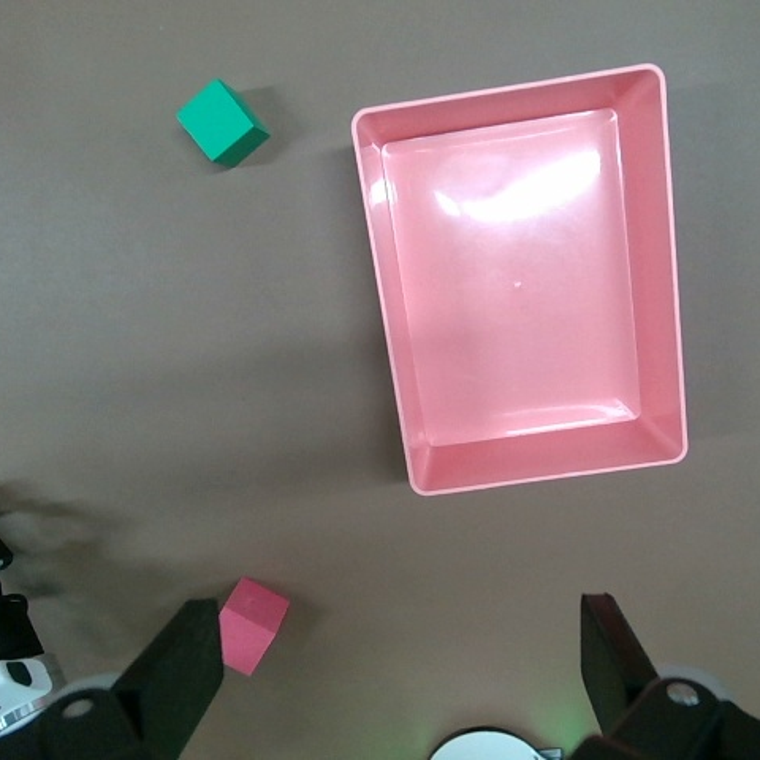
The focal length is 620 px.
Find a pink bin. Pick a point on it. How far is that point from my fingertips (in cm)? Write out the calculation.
Where the fingertips would meet: at (401, 605), depth ≈ 16.4 cm
Pink bin: at (518, 201), depth ≈ 57.3 cm
Ahead = object depth - fingertip depth = 57.3 - 16.4 = 40.9 cm
Right of the fingertips ≈ 8.2 cm
Down from the fingertips ≈ -22.9 cm
Total distance = √(ahead² + right² + down²) = √(40.9² + 8.2² + (-22.9)²) = 47.6 cm
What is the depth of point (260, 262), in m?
0.590
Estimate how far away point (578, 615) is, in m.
0.673
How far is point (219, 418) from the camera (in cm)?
62.8
